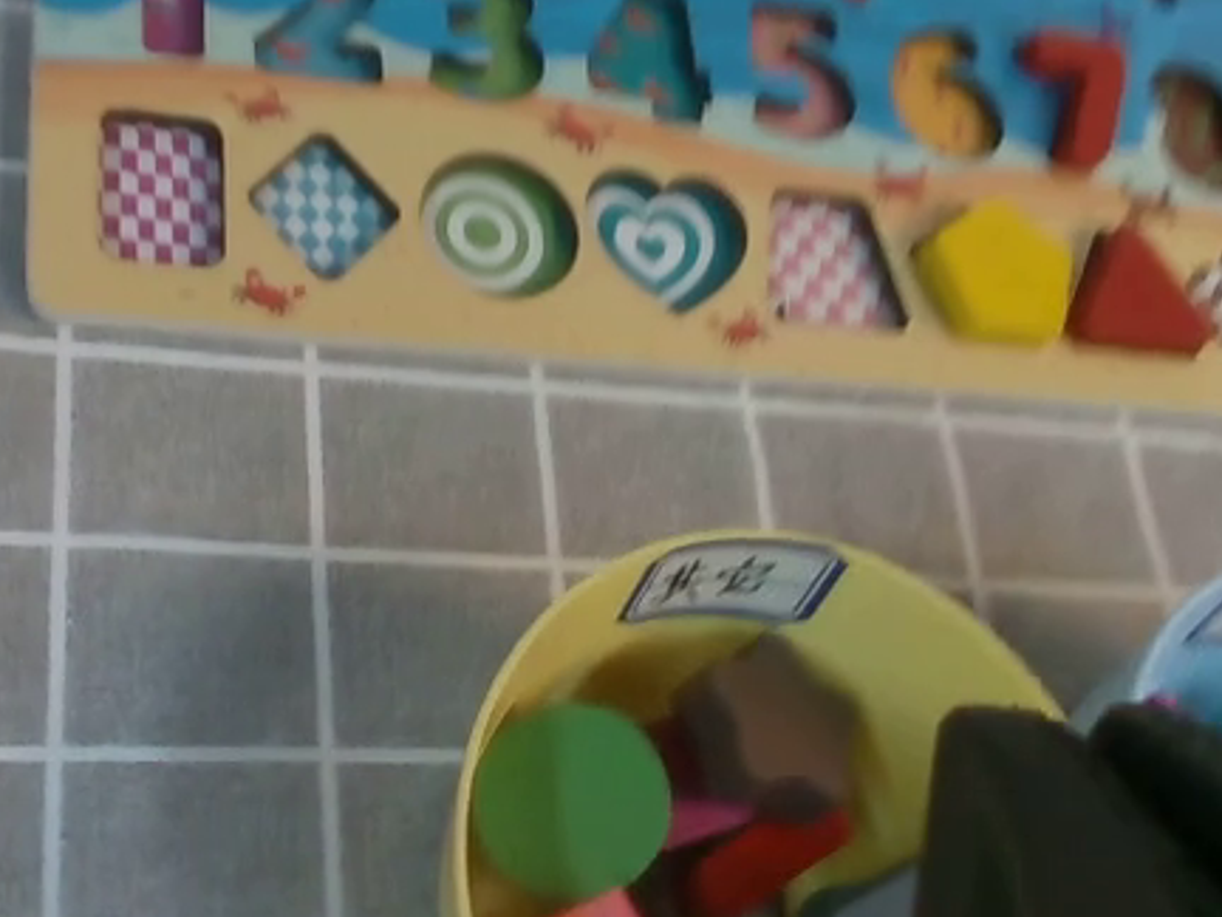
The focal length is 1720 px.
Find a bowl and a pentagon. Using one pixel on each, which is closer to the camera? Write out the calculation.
Bowl: at (504, 680), depth ~ 26.3 cm
Pentagon: at (994, 270), depth ~ 37.8 cm
Depths: 26.3 < 37.8
Closer: bowl
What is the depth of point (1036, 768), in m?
0.10
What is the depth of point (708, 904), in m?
0.29
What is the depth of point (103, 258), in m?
0.32
